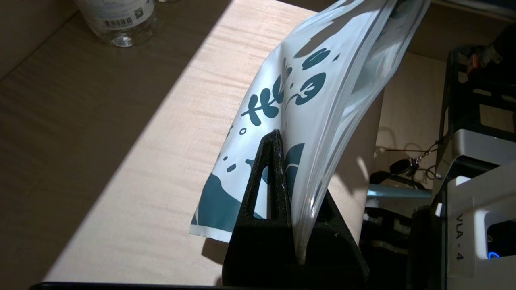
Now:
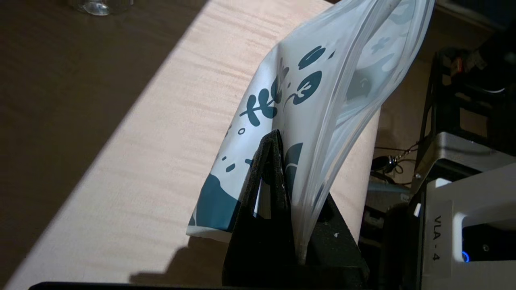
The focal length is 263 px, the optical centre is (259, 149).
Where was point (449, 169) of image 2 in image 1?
[471, 166]
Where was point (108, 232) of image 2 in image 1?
[131, 222]
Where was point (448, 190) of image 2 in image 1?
[467, 187]
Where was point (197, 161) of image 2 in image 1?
[205, 161]
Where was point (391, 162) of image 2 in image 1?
[412, 164]
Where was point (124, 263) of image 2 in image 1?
[144, 248]
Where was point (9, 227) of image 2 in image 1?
[56, 218]
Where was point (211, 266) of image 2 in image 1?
[218, 250]
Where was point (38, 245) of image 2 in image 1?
[77, 232]
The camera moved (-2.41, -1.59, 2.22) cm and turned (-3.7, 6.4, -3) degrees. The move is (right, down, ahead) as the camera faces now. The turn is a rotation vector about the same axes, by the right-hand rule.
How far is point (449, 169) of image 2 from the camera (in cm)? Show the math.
Same point in image 1: (471, 166)
Lens distortion: small
Corrected for the turn = (471, 166) rotated by (3.7, -6.4, 3) degrees = (425, 158)
Disparity in x = 425 - 449 = -24 px
Pixels from centre = 425 - 259 = 166 px
Depth = (focal length * move right - pixels from centre * move ahead) / disparity = (263 * (-2.41) - 166 * 2.22) / (-24) = (-633.83 - 368.52) / (-24) = -1002.35 / (-24) = 41.8 cm
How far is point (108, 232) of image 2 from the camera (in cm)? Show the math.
Same point in image 1: (131, 222)
Lens distortion: small
Corrected for the turn = (131, 222) rotated by (3.7, -6.4, 3) degrees = (91, 200)
Disparity in y = 200 - 232 = -32 px
Pixels from centre = 200 - 149 = 51 px
Depth = (focal length * move down - pixels from centre * move ahead) / disparity = (263 * (-1.59) - 51 * 2.22) / (-32) = (-418.17 - 113.22) / (-32) = -531.39 / (-32) = 16.6 cm
